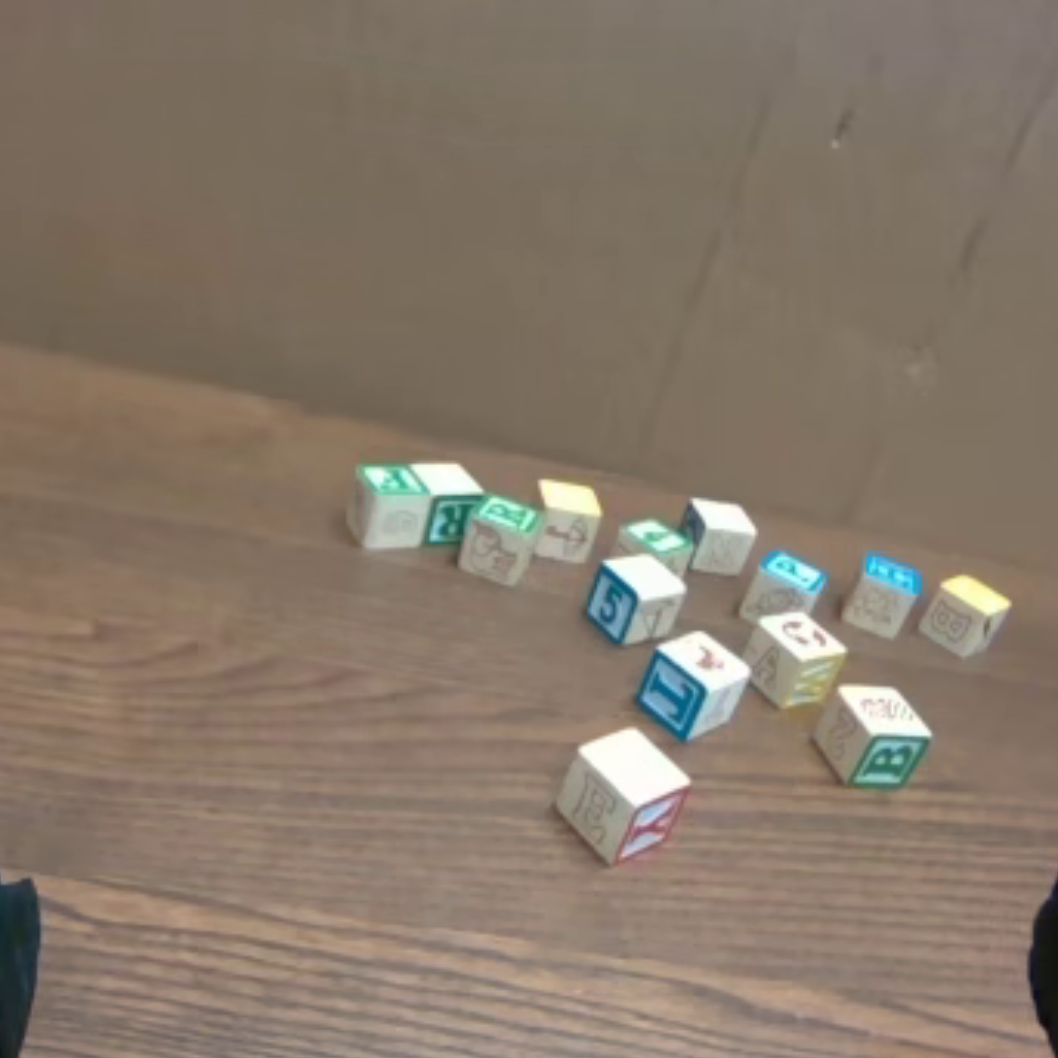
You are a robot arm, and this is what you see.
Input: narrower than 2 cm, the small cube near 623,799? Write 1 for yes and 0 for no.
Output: 0
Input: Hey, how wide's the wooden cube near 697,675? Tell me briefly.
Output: About 4.0 cm, judging by the image.
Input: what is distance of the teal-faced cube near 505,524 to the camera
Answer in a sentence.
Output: I'd say 47.9 cm.
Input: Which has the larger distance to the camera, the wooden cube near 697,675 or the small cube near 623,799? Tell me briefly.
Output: Looks like the wooden cube.
